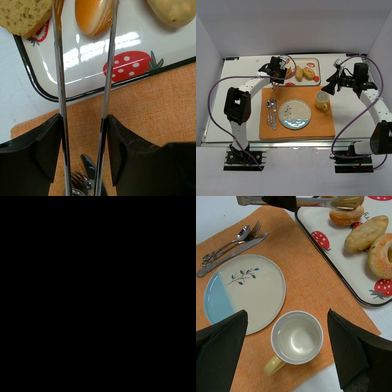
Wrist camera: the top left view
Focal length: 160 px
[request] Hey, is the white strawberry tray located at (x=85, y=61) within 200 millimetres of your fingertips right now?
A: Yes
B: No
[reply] A
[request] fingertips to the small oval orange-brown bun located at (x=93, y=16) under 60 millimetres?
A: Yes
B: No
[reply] B
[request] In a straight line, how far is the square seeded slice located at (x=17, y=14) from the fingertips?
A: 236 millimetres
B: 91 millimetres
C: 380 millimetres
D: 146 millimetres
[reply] D
